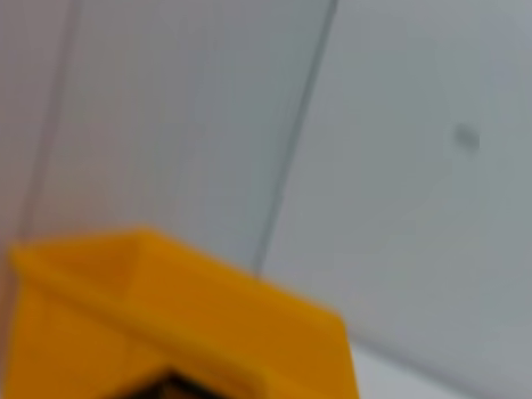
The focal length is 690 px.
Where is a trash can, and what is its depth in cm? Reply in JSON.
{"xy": [176, 332], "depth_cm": 40.4}
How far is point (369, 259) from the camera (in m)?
0.813
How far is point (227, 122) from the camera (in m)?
0.679
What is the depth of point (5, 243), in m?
0.462
